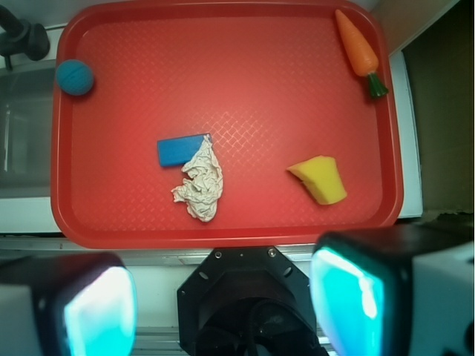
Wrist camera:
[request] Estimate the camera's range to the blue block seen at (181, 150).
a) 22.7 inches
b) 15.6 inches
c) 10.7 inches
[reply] c
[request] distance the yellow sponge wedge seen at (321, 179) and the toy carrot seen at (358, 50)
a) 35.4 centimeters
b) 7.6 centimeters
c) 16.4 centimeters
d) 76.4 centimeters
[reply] c
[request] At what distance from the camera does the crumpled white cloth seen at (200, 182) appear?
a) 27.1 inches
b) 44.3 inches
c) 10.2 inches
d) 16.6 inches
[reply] c
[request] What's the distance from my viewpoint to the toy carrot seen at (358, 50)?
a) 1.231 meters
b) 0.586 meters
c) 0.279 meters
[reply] c
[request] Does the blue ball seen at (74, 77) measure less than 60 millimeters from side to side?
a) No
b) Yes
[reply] b
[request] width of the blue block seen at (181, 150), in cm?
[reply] 3.0 centimeters
